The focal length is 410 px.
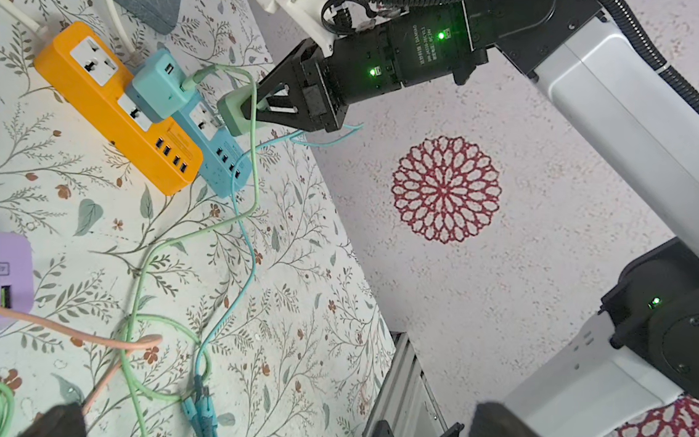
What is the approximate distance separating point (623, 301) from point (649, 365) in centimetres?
4.4

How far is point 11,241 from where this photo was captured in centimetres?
22.0

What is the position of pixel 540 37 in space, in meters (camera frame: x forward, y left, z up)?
(0.317, -0.136, 0.125)

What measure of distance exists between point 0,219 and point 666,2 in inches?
30.16

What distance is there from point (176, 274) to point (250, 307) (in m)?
0.099

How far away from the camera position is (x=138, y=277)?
32.4 cm

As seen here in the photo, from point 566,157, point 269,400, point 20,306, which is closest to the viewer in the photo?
point 20,306

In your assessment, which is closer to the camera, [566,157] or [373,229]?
[566,157]

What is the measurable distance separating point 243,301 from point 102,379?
6.57 inches

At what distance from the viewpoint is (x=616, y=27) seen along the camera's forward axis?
30.8 cm

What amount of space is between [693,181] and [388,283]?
1.722 feet

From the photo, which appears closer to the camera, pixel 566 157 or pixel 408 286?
pixel 566 157

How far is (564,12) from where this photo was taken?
31.0cm

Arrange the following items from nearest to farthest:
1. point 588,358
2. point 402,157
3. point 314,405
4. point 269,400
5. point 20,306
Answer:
point 20,306 < point 588,358 < point 269,400 < point 314,405 < point 402,157

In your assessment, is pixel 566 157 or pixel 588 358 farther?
pixel 566 157

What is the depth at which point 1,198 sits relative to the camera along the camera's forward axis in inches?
9.69

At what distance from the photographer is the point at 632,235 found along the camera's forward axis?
657mm

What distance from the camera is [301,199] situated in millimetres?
603

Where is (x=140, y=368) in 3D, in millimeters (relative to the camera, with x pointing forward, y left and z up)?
(304, 161, -107)

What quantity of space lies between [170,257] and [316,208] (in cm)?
29.6

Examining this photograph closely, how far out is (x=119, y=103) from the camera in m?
0.320

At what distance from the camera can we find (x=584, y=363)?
37.7 cm

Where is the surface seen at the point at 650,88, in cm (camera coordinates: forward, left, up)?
(31.0, -20.1, 8.4)
